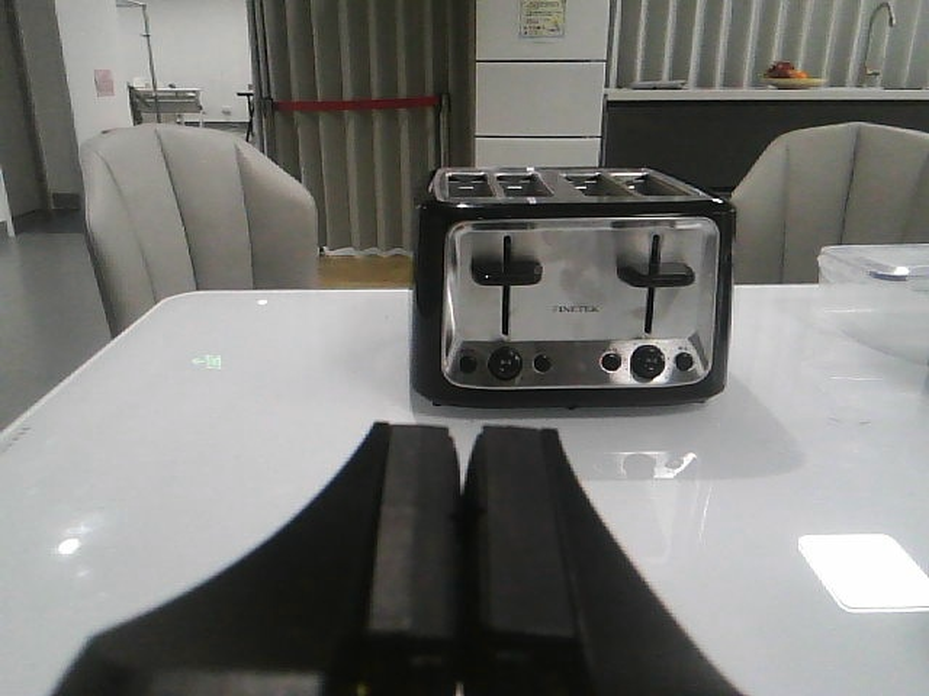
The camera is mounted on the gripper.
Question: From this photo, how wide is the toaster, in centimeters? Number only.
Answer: 24.9

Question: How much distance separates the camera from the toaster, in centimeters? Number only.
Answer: 55.8

